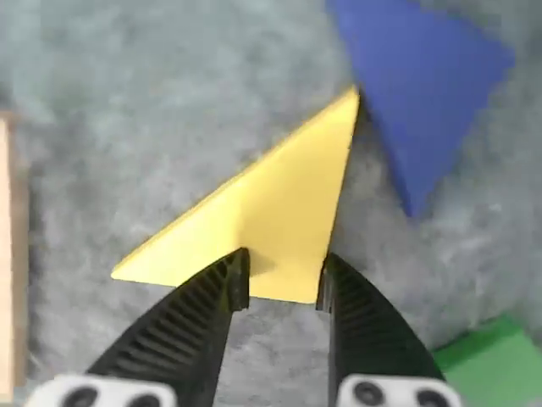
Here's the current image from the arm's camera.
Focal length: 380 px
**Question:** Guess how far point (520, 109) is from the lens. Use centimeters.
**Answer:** approximately 9.8 cm

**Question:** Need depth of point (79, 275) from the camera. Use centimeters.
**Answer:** approximately 13.2 cm

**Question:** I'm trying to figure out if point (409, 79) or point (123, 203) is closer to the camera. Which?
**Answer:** point (409, 79)

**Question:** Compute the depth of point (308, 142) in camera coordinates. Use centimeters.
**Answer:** approximately 9.7 cm

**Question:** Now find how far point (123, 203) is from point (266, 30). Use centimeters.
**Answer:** approximately 6.5 cm

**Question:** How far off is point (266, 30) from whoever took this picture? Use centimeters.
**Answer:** approximately 9.3 cm

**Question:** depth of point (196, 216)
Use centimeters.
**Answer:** approximately 11.2 cm

